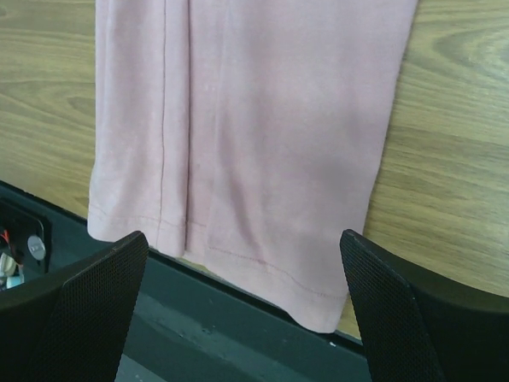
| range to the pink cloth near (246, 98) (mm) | 224 |
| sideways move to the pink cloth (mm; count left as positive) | -1 |
